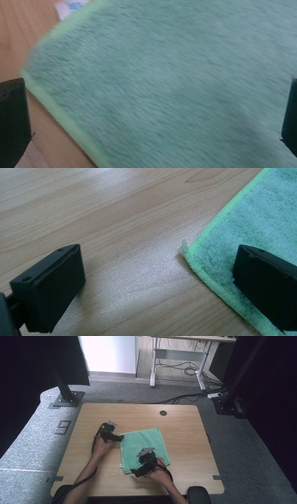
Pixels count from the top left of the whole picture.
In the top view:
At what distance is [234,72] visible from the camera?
0.434 feet

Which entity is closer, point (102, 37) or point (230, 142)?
point (230, 142)

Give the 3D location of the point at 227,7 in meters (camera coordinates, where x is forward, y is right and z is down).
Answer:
(0.147, 0.044, -0.043)

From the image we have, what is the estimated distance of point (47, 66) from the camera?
5.36 inches

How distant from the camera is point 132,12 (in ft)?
0.484

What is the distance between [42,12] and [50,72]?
0.041m

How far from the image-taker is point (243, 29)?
0.141 m

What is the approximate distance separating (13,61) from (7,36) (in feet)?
0.060

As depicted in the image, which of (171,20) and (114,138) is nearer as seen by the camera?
(114,138)

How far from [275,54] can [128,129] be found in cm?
8.3

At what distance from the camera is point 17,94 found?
76 mm

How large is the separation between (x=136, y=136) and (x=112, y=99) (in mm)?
22

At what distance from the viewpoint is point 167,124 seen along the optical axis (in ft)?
0.403

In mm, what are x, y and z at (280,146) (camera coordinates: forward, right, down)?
(118, 58, 27)

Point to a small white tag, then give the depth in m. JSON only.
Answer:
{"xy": [72, 6], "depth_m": 0.151}

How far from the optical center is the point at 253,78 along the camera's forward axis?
131mm

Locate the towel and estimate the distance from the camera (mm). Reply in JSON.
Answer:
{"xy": [239, 48], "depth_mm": 137}

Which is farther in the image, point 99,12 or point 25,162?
point 99,12

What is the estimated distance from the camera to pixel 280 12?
0.145m
